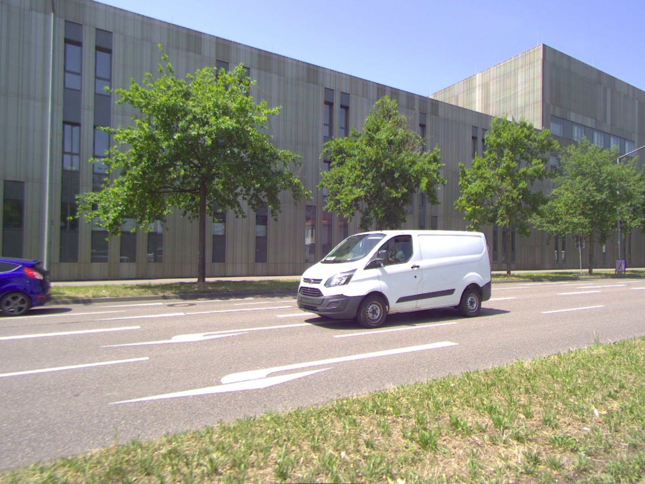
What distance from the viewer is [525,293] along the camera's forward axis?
14149 mm

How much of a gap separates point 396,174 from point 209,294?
33.4 ft

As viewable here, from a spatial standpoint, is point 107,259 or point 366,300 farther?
point 107,259

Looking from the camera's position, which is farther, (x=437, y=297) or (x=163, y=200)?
(x=163, y=200)

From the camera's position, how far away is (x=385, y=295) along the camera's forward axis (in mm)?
8000

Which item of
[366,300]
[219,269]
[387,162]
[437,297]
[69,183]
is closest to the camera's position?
[366,300]

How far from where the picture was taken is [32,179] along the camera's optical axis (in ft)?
61.9

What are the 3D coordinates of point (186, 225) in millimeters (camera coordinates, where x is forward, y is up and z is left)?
(22414, 904, 7705)

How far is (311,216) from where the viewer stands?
26.6m

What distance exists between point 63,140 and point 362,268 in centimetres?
1879

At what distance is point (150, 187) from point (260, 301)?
833 cm

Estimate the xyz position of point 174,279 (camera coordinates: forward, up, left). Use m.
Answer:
(18.56, -1.69, 6.93)

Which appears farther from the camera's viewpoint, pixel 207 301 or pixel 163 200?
pixel 163 200

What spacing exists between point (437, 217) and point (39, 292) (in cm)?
2795

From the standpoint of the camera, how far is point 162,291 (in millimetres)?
14010

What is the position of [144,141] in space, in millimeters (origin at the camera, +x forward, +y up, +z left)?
(13413, 3248, 5993)

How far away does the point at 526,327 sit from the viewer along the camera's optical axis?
731cm

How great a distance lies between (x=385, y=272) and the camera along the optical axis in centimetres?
812

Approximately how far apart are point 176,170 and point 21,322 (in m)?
6.46

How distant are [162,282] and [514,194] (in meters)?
22.9

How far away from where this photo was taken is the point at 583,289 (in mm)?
15649

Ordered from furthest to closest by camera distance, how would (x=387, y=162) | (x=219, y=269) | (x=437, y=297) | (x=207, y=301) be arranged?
(x=219, y=269) > (x=387, y=162) > (x=207, y=301) > (x=437, y=297)

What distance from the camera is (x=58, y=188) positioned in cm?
1948
